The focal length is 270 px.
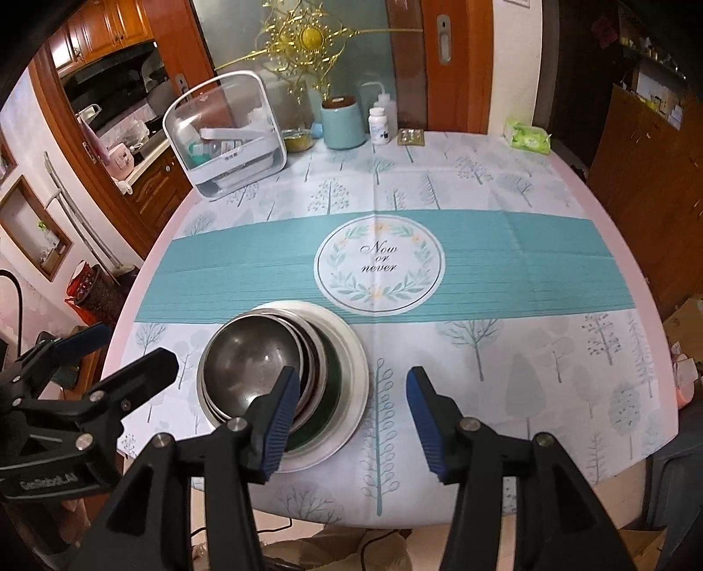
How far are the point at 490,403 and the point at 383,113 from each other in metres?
0.662

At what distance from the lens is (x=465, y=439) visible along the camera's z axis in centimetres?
7.1

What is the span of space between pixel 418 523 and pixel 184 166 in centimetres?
77.3

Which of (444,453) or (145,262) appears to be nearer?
(444,453)

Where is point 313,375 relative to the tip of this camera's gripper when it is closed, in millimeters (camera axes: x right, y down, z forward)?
(-37, 32, 115)

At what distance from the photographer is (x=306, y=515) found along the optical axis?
0.230 m

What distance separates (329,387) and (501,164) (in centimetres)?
63.6

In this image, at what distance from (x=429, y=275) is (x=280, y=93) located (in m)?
0.712

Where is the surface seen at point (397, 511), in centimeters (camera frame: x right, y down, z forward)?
(4.9, 22.7, 22.3)

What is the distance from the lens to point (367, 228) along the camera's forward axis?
0.449 metres

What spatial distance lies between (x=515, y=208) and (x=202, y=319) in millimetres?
609

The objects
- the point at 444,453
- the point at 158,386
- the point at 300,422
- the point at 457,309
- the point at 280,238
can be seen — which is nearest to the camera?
the point at 444,453

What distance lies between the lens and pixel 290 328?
252 mm

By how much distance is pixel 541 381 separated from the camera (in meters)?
0.271

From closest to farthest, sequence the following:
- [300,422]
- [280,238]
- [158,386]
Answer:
[158,386] → [300,422] → [280,238]

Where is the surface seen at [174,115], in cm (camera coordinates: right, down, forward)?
(-40.4, -42.4, 39.6)

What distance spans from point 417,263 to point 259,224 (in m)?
0.321

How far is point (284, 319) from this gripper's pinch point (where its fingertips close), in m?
0.161

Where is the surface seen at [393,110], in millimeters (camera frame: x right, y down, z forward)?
(108, -512, 580)

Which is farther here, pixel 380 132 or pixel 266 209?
pixel 380 132

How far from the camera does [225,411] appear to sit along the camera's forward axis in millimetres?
217

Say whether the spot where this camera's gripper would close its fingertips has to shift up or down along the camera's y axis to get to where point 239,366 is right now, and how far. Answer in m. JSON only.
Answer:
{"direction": "down", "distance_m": 0.028}

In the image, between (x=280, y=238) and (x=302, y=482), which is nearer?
(x=302, y=482)

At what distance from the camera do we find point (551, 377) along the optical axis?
270mm

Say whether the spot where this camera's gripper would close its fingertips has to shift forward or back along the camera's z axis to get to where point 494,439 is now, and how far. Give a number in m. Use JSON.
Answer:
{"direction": "back", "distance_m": 0.061}

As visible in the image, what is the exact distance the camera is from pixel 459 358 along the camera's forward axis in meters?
0.309

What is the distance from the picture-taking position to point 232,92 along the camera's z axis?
42.8 centimetres
